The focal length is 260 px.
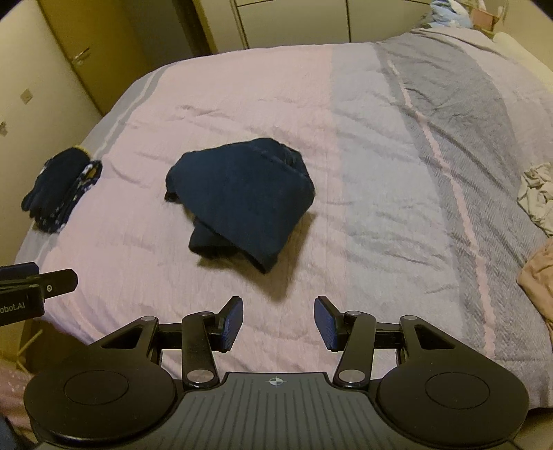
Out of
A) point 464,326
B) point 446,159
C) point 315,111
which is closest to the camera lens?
point 464,326

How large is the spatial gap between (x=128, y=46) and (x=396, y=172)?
2.532m

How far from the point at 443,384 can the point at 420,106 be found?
30.77 inches

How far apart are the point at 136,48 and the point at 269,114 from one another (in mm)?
2187

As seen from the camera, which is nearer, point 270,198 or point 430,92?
point 270,198

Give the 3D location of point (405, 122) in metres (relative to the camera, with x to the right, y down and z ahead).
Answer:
(0.339, -0.304, 0.576)

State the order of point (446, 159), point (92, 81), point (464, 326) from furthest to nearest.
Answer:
point (92, 81)
point (446, 159)
point (464, 326)

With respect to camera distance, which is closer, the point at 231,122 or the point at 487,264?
the point at 487,264

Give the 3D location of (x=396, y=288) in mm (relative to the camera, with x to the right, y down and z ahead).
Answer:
(189, 80, 375)

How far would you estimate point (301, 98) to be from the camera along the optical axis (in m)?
0.705

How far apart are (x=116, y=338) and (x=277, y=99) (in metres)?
0.807

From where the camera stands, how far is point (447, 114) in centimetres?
54.9

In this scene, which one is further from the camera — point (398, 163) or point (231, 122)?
point (231, 122)

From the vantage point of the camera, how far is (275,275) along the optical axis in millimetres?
423

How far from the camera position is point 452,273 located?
1.197 ft

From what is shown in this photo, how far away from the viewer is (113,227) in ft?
1.877

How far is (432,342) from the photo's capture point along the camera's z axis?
0.072 metres

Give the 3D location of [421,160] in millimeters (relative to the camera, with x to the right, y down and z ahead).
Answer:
(335, -179, 513)

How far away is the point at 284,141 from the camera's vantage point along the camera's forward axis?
61.4 centimetres

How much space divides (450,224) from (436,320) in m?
0.196

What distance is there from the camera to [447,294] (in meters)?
0.349

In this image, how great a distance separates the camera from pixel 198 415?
4.3cm

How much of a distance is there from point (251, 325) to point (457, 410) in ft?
1.218
